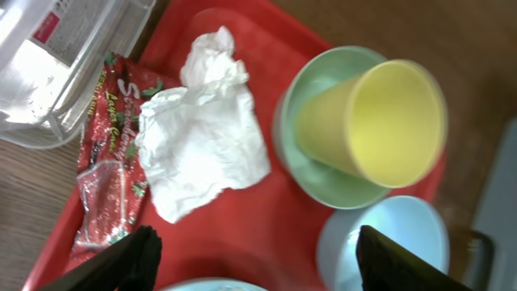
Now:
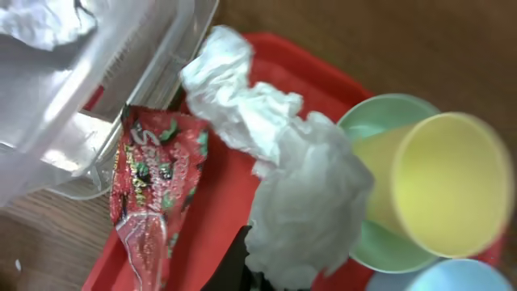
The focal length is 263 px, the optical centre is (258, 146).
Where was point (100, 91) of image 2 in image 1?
[54, 21]
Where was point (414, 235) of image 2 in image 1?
[363, 169]
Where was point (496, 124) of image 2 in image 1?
[440, 83]
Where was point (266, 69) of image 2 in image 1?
[231, 18]
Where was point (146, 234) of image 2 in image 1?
[114, 180]
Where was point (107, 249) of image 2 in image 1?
[73, 197]
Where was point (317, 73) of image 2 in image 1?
[282, 27]
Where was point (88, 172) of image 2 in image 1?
[45, 121]
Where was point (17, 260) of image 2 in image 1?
out of view
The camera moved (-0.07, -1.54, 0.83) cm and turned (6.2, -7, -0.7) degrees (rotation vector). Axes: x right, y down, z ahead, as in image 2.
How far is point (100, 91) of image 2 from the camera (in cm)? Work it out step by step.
In image 1: (54, 21)
Lens distortion: small
With the camera's turn undone = (54, 21) rotated by (-6.2, 7, 0.7) degrees = (109, 60)
Parallax in y = 60 - 91 = -31 px
Pixels from centre = 60 - 146 = -86 px
Depth = (focal length × move down - pixels from centre × move ahead) / parallax = (263 × (-1.54) - (-86) × 0.83) / (-31) = (-405.02 - (-71.38)) / (-31) = -333.64 / (-31) = 10.8 cm
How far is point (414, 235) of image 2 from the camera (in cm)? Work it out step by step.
In image 1: (363, 169)
Lens distortion: small
With the camera's turn undone = (363, 169) rotated by (-6.2, 7, 0.7) degrees = (404, 202)
Parallax in y = 202 - 235 = -33 px
Pixels from centre = 202 - 146 = 56 px
Depth = (focal length × move down - pixels from centre × move ahead) / parallax = (263 × (-1.54) - 56 × 0.83) / (-33) = (-405.02 - 46.48) / (-33) = -451.5 / (-33) = 13.7 cm
